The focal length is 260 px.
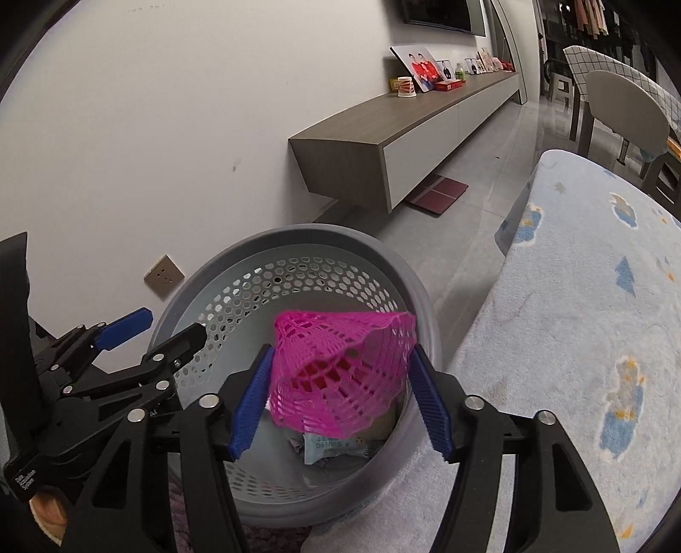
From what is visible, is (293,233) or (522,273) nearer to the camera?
(522,273)

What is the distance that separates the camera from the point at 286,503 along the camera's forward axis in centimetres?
11.5

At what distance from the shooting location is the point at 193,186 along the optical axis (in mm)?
533

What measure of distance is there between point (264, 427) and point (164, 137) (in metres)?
0.633

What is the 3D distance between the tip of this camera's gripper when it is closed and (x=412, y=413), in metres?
0.049

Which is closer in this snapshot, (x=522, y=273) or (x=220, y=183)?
(x=522, y=273)

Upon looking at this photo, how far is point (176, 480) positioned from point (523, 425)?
214mm

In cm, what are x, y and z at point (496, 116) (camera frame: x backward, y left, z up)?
(-150.3, -126.2, 141.6)

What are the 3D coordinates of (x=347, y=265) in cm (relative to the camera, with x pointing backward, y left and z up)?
(-25.3, -0.6, 2.4)

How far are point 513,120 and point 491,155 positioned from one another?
972 millimetres

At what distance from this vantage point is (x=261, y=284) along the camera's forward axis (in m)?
0.299

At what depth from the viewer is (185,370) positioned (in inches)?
9.50

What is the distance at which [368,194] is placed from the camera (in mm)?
654

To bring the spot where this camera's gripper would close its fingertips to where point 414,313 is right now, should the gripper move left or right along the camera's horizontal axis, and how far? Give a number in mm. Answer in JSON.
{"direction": "right", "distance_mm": 47}

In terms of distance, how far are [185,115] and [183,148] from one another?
3.26 inches

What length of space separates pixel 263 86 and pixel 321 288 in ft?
2.030

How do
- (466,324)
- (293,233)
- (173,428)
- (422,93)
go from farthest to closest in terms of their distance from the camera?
1. (422,93)
2. (466,324)
3. (293,233)
4. (173,428)

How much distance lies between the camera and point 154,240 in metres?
0.512

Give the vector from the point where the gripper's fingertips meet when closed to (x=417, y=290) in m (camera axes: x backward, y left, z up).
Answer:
(-0.048, -0.052, 0.036)

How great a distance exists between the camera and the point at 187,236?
57.8cm

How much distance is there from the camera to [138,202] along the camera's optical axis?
1.454 ft

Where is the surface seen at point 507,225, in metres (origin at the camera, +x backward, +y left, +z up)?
(-0.473, -0.358, 0.141)

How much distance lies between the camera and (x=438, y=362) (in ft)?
0.482

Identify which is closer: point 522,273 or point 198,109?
point 522,273

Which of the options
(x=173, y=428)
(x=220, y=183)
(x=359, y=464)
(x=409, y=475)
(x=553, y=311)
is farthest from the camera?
(x=220, y=183)

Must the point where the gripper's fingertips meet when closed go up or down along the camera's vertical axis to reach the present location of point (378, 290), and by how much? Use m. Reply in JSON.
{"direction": "up", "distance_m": 0.036}

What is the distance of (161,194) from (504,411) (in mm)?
703
